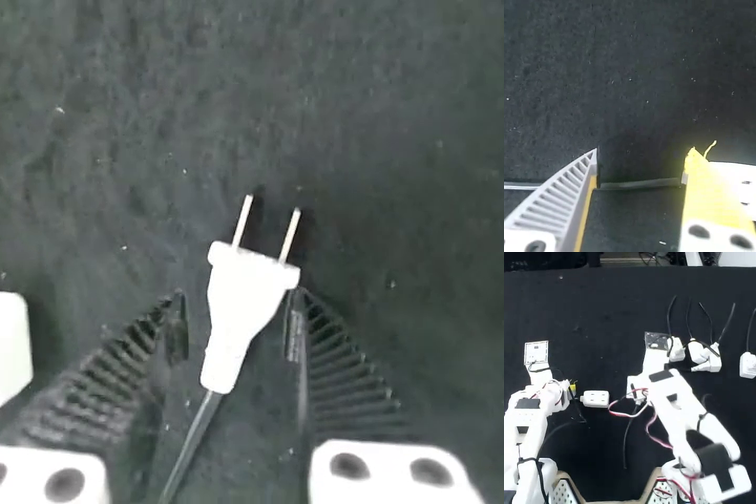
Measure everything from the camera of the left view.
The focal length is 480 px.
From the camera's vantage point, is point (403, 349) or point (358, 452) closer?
point (358, 452)

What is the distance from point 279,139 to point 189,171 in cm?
2.5

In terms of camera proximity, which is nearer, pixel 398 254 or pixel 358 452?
pixel 358 452

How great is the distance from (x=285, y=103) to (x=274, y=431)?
0.091m

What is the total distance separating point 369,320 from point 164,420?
67mm

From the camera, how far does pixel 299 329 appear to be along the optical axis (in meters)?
0.112

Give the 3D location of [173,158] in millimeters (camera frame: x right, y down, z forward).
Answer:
(-20, -24, 124)

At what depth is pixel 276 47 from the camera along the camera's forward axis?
0.114 metres

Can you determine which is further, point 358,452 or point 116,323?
point 116,323

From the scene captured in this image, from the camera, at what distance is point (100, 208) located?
129 mm

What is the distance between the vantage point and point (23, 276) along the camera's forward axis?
0.450 ft

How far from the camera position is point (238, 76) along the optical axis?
117 mm

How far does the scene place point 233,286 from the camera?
4.94 inches

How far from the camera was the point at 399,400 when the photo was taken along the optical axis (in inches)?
3.63

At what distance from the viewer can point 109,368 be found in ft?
0.315

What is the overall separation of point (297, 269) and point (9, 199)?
83 millimetres

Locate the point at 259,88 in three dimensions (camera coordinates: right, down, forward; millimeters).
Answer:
(2, -40, 117)

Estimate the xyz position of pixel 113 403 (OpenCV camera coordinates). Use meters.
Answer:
(-0.026, 0.028, 0.088)

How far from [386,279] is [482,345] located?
30mm

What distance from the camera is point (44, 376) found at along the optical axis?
5.69 inches

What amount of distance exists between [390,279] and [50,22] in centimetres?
10.9
